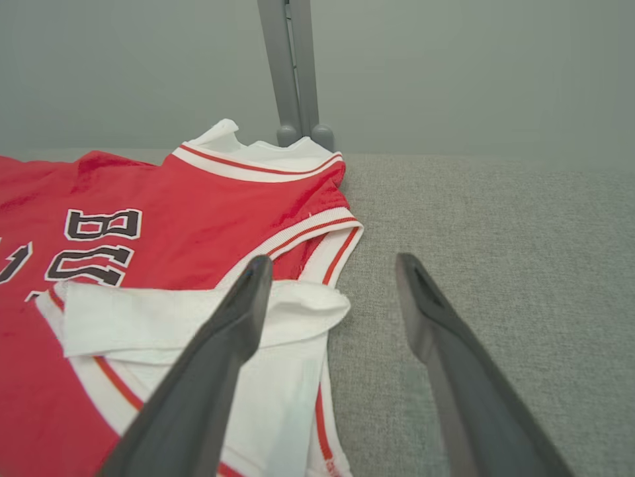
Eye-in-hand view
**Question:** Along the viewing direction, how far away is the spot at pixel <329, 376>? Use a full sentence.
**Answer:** From the look of it, the spot at pixel <329, 376> is 146 millimetres from the camera.

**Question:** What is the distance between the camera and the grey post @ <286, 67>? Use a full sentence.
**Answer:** The range from the camera to the grey post @ <286, 67> is 506 millimetres.

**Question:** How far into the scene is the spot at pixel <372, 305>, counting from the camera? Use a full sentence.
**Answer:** The distance from the camera to the spot at pixel <372, 305> comes out to 172 millimetres.

